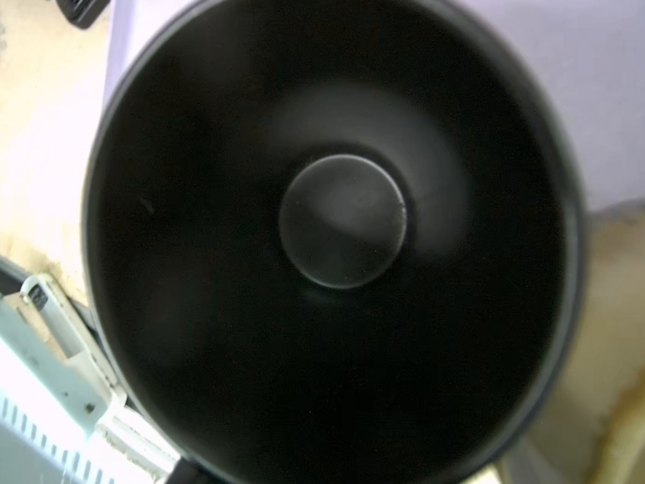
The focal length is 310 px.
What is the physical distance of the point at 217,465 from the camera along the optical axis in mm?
63

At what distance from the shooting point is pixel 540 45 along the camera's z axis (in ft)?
0.43

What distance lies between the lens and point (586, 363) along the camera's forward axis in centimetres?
6.9

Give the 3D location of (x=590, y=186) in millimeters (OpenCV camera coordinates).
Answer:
(101, -20, 136)

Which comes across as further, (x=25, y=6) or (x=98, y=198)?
(x=25, y=6)

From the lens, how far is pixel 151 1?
154mm

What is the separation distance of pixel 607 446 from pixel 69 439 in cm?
23.3

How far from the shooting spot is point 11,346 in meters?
0.15

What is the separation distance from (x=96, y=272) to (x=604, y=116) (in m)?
0.18

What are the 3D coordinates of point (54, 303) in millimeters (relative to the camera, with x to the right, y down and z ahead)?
(-181, 39, 186)

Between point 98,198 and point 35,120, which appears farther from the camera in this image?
point 35,120

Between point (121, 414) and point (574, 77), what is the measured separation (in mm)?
294

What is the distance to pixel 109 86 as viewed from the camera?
6.17 inches

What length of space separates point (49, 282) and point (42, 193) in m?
0.06

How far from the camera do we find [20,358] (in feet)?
0.50

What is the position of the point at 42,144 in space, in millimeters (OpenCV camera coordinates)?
(-186, -61, 181)

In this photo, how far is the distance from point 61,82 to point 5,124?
5.9 centimetres

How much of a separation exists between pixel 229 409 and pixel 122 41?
0.603ft

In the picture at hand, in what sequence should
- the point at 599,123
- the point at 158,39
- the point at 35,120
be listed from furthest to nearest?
the point at 35,120 > the point at 599,123 > the point at 158,39

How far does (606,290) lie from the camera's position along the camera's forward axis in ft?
0.25

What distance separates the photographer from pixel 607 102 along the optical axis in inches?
5.19

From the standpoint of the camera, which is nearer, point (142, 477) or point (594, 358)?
point (594, 358)

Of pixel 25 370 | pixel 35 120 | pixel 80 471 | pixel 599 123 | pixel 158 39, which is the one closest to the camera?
pixel 158 39
